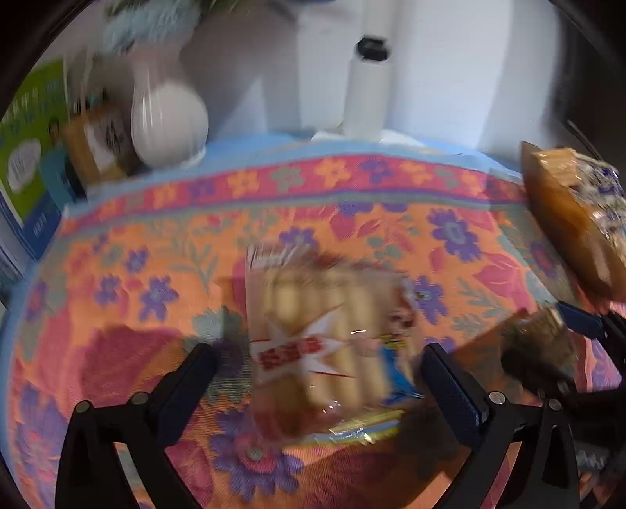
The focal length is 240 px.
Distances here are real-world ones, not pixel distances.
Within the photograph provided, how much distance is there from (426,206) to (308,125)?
228mm

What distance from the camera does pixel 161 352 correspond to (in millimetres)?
103

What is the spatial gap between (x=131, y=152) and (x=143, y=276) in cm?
24.7

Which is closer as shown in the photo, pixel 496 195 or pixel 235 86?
pixel 496 195

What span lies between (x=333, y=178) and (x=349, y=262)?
0.275ft

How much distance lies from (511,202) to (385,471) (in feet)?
0.958

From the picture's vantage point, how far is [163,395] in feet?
0.209

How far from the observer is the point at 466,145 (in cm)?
33.1

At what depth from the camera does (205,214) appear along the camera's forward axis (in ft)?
0.547

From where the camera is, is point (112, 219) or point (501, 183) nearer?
point (112, 219)

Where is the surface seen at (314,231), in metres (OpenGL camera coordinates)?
(0.000, 0.030, -0.159)

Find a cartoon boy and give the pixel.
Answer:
(401, 316)

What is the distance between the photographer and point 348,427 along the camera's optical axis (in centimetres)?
8.2

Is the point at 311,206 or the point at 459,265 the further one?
the point at 311,206

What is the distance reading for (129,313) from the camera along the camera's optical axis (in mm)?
114

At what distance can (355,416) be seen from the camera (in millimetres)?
82

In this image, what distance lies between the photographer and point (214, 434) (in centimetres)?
8.4

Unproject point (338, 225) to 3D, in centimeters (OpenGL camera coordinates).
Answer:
(1.7, 3.4, -16.3)
